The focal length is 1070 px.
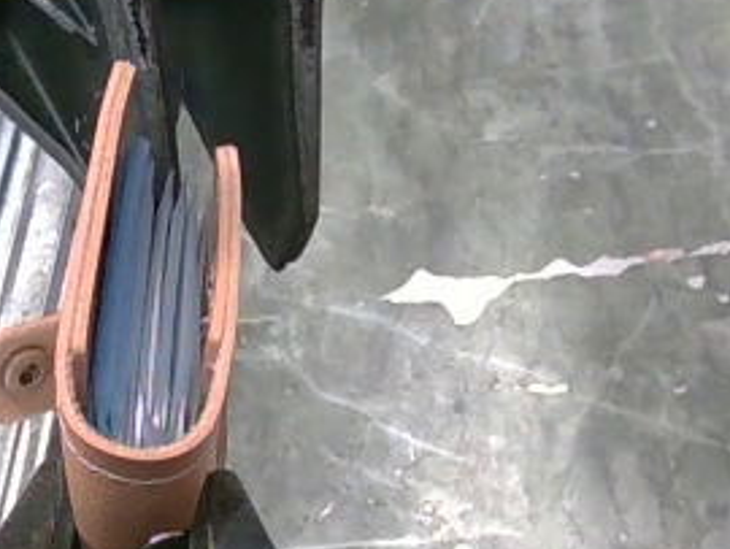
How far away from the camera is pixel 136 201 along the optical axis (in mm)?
131

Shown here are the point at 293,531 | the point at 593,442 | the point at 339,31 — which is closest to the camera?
the point at 593,442

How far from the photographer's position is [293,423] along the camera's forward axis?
339 millimetres

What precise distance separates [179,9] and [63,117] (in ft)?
0.097

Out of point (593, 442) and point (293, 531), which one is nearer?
point (593, 442)

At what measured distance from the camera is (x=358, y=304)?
348 millimetres

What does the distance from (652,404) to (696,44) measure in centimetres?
11.2

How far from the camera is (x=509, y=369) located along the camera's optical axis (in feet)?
1.029

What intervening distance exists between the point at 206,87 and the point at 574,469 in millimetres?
156

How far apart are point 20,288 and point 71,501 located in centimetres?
33.5

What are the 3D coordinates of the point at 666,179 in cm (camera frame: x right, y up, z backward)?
(8.3, 2.6, -31.8)

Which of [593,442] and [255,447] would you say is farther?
[255,447]

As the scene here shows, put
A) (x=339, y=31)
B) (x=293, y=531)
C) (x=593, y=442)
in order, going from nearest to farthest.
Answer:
1. (x=593, y=442)
2. (x=293, y=531)
3. (x=339, y=31)

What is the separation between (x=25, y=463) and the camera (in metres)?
0.386

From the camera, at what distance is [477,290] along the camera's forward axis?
330 millimetres

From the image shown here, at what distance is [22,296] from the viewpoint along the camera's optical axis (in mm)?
430

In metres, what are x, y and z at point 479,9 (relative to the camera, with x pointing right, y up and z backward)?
(0.037, 0.089, -0.380)

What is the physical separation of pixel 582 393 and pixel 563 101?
0.097 m

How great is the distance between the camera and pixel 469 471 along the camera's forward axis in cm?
30.4

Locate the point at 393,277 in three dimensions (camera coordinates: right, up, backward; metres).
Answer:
(0.008, -0.001, -0.347)

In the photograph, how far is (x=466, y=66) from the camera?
0.372 metres
